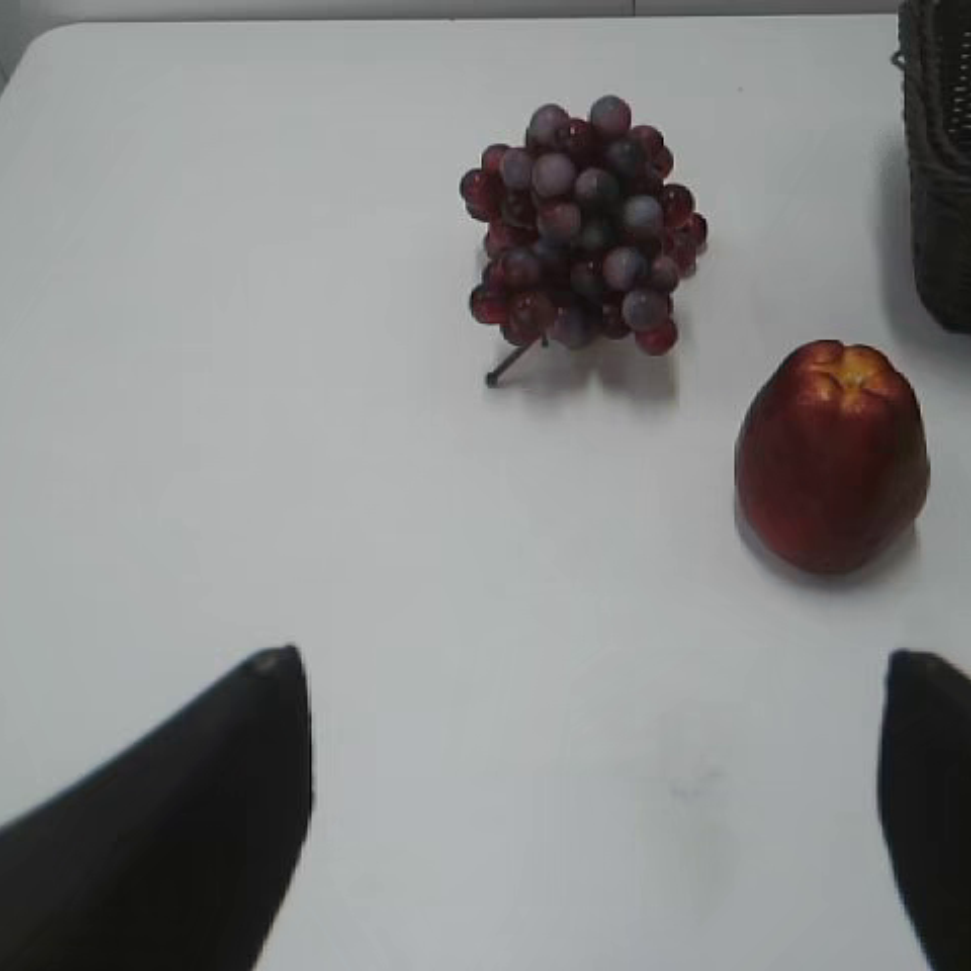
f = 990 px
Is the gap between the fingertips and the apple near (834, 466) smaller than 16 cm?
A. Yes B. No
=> B.
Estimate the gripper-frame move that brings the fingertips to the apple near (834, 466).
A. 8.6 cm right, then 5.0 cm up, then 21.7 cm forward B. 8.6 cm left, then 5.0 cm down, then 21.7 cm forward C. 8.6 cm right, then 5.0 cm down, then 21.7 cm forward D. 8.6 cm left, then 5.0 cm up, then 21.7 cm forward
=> C.
